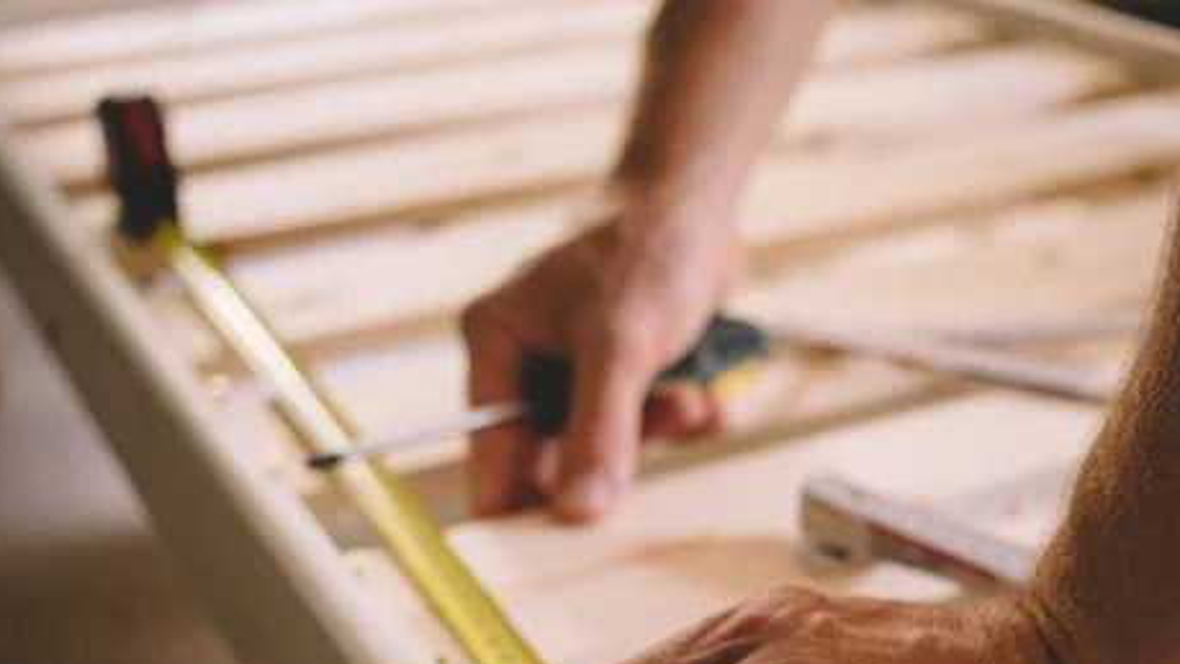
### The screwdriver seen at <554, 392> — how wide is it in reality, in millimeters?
25 mm

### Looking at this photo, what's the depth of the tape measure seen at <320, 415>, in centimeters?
88.2 cm

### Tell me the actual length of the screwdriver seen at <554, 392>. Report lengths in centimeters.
18.2 cm

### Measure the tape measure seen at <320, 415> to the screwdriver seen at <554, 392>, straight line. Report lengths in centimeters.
9.8 cm

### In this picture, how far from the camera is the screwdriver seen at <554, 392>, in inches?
33.3 in

